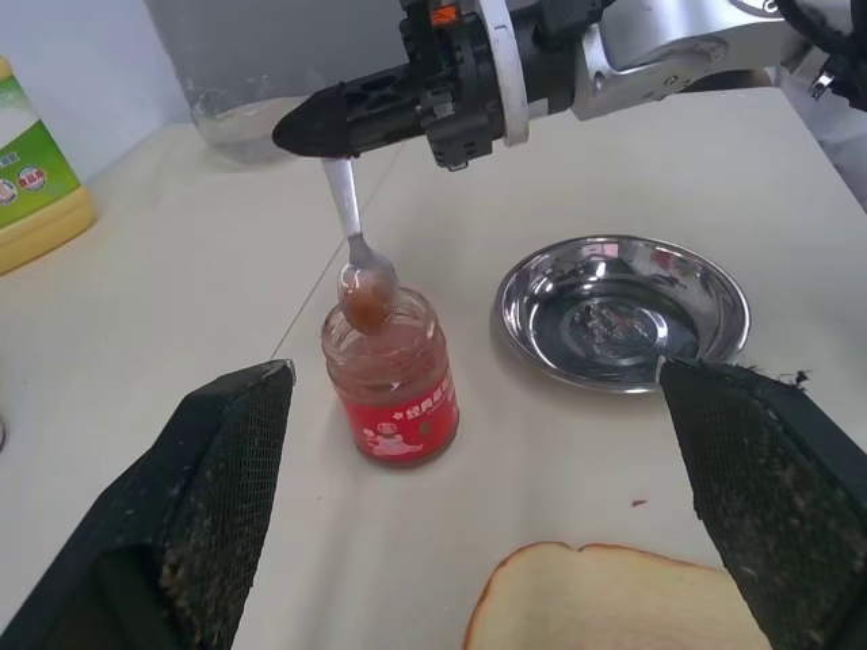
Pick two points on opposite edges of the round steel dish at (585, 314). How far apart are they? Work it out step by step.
Actual size: about 13.9 cm
Edges: (495, 314), (749, 314)
Size in pixels = 749 - 495 = 254 px
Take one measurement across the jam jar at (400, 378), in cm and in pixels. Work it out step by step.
Actual size: about 5.2 cm
Edges: (339, 396), (448, 364)
Size in pixels = sqrt((448 - 339)^2 + (396 - 364)^2) = 114 px
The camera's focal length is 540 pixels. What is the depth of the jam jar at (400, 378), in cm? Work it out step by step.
Depth = focal length * actual size / size in pixels = 540 * 5.2 / 114 = 24.6 cm
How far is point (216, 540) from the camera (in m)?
0.07
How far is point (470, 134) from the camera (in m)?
0.23
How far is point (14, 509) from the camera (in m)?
0.29
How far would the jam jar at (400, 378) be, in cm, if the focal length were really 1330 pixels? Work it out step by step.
Depth = focal length * actual size / size in pixels = 1330 * 5.2 / 114 = 60.7 cm
